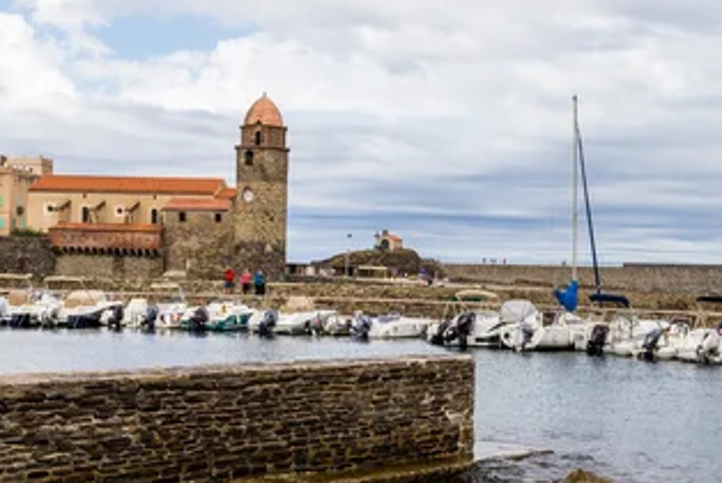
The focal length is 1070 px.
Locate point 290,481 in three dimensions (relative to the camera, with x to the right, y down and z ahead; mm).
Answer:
(-994, 3447, 15358)

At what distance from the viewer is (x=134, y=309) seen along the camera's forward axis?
64608mm

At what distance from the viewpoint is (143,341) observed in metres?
54.5

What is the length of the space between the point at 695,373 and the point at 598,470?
21.8 meters

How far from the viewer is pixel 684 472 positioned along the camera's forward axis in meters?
18.8

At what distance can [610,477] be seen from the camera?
1827 cm

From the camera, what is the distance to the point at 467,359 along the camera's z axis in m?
18.1

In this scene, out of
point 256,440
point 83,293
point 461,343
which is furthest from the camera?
point 83,293

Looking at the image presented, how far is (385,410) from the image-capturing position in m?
17.0

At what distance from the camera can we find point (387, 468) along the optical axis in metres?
16.8

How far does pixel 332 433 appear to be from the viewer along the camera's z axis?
16.2m

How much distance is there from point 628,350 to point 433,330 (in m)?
11.6

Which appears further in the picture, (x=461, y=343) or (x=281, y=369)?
(x=461, y=343)

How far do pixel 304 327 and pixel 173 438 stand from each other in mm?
45161

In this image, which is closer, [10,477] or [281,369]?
[10,477]

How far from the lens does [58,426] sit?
43.5ft

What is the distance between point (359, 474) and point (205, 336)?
43715mm

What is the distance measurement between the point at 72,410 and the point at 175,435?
5.25 feet

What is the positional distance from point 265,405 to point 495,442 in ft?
24.6

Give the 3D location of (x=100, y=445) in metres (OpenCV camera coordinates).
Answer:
(-3.24, 2.56, 13.71)

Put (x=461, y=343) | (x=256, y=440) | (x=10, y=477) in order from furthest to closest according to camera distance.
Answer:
1. (x=461, y=343)
2. (x=256, y=440)
3. (x=10, y=477)

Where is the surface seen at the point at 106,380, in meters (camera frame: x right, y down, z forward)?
(-3.16, 1.76, 13.76)

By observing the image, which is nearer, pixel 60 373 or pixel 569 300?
pixel 60 373
